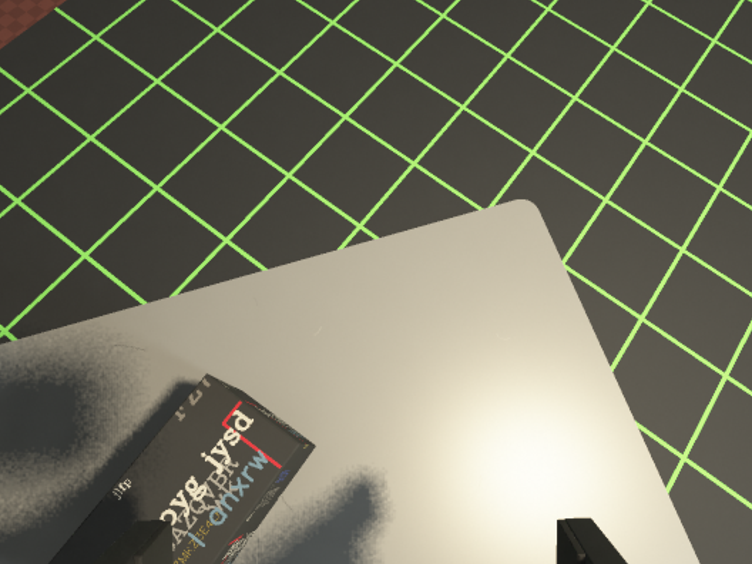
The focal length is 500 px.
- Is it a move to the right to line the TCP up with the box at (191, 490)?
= no
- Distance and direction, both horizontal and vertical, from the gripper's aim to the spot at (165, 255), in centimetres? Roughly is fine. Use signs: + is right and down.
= -13, -8
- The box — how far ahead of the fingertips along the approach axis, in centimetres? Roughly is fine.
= 6
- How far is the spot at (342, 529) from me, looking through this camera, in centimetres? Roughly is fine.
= 26
